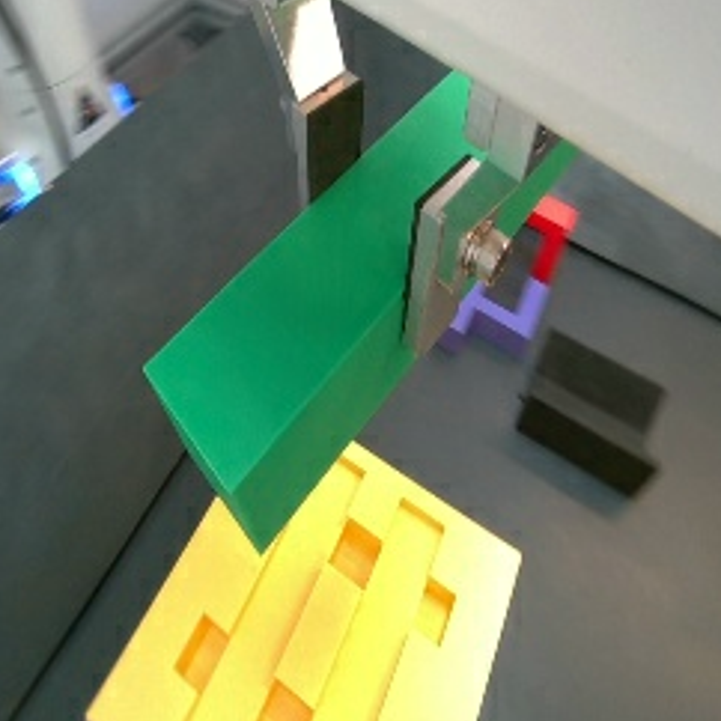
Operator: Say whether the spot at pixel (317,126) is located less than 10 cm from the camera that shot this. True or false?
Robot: False
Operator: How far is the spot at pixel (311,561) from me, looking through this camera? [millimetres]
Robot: About 365 mm.
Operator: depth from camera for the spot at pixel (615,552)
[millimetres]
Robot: Roughly 423 mm from the viewpoint.
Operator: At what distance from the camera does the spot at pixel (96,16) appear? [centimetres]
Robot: The depth is 82.9 cm.
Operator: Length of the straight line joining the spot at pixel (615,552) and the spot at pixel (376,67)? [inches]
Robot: Best guess: 21.2 in.
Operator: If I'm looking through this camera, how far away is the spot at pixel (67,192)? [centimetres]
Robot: 38.6 cm.
